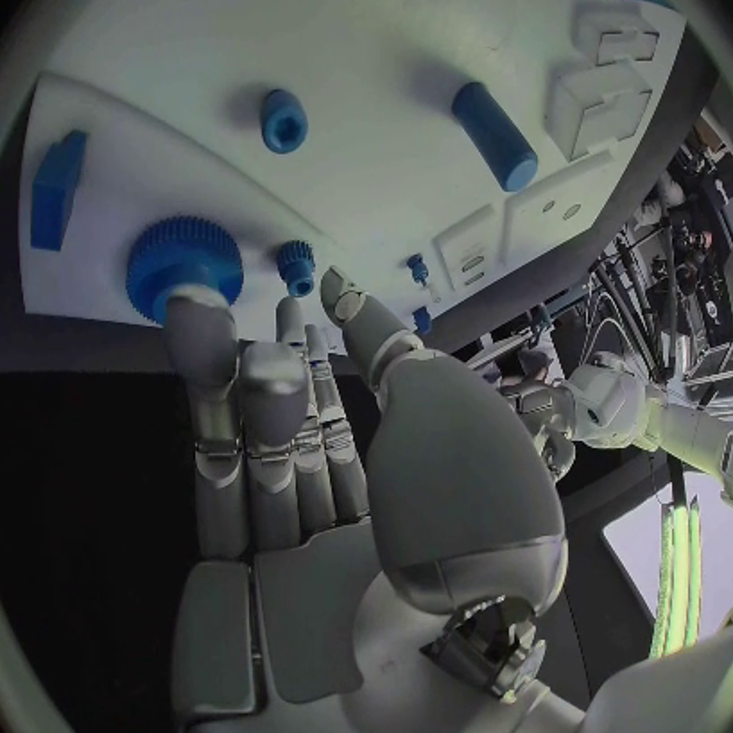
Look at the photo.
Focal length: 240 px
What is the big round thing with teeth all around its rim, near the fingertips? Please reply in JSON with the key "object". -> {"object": "gear"}
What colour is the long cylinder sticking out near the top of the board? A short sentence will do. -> The long cylinder is blue.
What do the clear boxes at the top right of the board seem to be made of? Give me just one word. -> Plastic
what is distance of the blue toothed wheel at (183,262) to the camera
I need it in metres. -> Approximately 0.088 m
